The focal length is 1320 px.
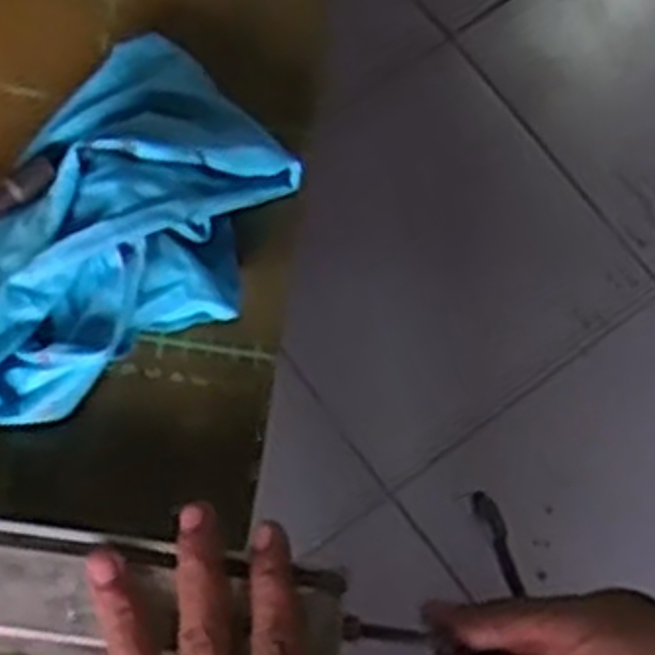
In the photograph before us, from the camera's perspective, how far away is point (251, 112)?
0.550 m

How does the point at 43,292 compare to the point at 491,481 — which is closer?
the point at 43,292

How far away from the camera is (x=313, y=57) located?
22.11 inches

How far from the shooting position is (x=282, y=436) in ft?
4.465

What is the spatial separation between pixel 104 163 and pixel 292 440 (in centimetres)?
85.9

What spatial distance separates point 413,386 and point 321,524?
0.171 meters

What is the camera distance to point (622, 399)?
140.5 centimetres

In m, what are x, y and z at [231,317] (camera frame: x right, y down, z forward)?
(-0.038, -0.004, 0.527)

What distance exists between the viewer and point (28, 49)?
0.567m

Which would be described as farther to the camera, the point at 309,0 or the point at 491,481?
the point at 491,481

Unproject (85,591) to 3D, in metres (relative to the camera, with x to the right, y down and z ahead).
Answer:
(-0.088, 0.096, 0.478)

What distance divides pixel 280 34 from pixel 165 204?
0.342 ft

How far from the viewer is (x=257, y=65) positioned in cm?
56.2

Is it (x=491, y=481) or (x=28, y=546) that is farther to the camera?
(x=491, y=481)

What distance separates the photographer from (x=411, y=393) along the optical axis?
4.490 ft

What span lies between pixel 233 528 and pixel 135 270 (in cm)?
11.1

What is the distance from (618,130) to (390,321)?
0.450 metres

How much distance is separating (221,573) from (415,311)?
0.899m

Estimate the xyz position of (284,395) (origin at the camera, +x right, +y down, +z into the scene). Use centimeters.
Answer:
(-4.4, 7.0, 135.3)

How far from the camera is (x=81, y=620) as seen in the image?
0.482 meters

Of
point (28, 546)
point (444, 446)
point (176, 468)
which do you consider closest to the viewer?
point (28, 546)

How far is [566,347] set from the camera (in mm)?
1404

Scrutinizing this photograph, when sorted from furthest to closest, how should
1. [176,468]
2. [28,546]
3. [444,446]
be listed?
[444,446]
[176,468]
[28,546]
